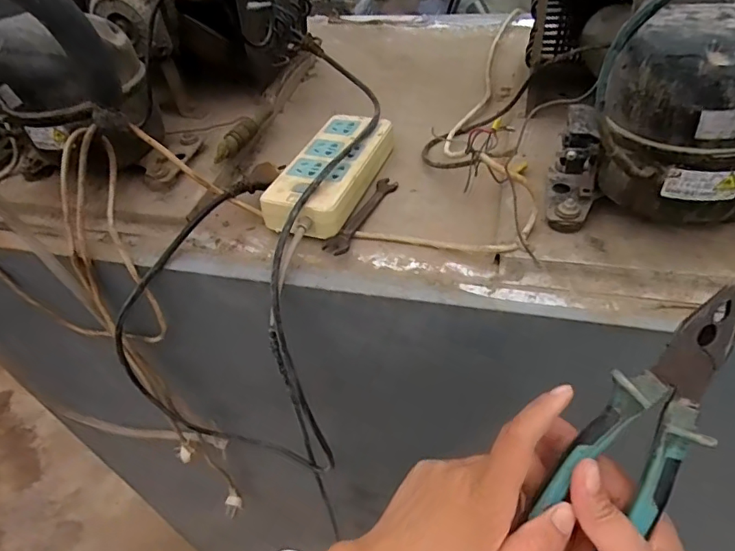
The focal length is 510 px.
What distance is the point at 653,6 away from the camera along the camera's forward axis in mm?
286

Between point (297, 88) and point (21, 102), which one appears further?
point (297, 88)

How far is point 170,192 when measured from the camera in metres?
0.549

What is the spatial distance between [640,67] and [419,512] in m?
0.322

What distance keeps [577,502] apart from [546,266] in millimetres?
202

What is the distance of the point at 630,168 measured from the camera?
36.1 cm

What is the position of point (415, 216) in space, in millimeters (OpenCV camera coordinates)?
(47, -58, 500)

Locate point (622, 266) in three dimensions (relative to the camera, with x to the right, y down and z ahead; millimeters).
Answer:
(207, -8, 412)

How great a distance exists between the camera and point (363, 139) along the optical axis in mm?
542

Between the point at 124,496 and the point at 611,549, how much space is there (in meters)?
1.942

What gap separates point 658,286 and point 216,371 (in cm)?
48.8

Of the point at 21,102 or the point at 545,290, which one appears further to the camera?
the point at 21,102

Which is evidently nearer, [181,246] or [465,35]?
[181,246]

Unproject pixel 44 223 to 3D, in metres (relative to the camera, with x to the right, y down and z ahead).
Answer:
(-0.344, -0.055, 0.542)

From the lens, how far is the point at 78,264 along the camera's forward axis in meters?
0.517

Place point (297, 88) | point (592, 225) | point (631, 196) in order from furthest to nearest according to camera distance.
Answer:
1. point (297, 88)
2. point (592, 225)
3. point (631, 196)

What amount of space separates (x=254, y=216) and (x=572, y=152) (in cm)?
30.6

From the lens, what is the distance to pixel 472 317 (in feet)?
1.388

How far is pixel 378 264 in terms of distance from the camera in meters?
0.458

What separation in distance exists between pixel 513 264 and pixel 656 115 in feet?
0.499

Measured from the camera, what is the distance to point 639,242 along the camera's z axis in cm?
42.8

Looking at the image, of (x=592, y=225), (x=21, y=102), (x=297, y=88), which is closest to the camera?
(x=592, y=225)

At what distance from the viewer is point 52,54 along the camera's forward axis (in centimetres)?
46.6
